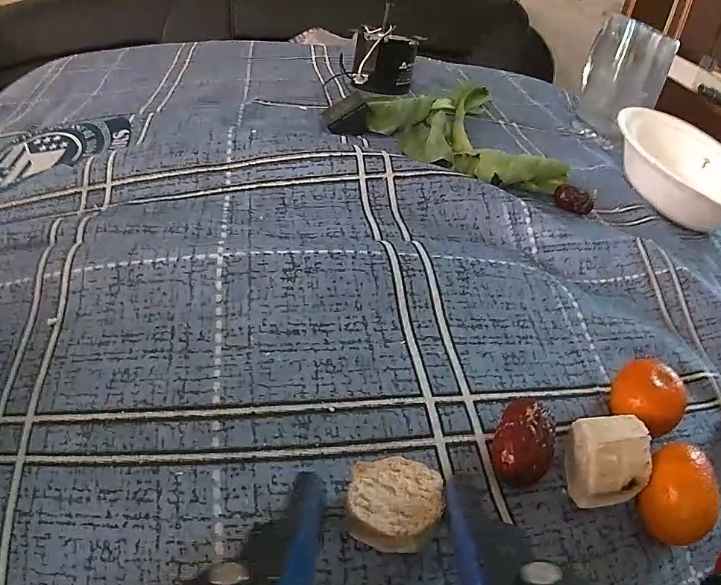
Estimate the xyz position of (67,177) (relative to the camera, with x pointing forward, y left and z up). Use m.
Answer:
(0.229, 0.174, 0.075)

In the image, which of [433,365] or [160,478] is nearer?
[160,478]

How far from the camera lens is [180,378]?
14.3 cm

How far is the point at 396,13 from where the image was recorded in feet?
3.423

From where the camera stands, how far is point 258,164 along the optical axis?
0.801 ft

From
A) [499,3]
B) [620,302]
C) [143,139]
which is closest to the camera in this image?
[620,302]

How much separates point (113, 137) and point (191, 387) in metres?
0.230

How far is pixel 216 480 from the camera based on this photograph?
11.9 centimetres

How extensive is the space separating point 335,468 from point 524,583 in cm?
7.3

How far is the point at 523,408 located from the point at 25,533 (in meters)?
0.158

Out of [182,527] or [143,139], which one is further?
[143,139]

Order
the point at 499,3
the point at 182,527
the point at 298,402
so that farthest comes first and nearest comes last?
1. the point at 499,3
2. the point at 298,402
3. the point at 182,527

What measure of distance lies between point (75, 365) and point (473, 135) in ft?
1.031

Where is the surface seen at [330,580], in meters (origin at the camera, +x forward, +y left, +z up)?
(0.102, 0.009, -0.074)

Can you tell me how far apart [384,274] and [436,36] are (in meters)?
1.139

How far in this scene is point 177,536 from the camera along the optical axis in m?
0.104

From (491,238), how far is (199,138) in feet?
0.616

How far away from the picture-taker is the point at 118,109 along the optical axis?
0.322m

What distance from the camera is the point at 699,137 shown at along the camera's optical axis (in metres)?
0.334

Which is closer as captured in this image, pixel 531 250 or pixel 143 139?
pixel 531 250

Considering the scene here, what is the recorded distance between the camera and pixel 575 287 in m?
0.208

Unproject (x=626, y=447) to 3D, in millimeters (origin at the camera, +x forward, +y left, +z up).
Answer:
(115, -80, -44)

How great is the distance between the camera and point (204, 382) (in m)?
0.143
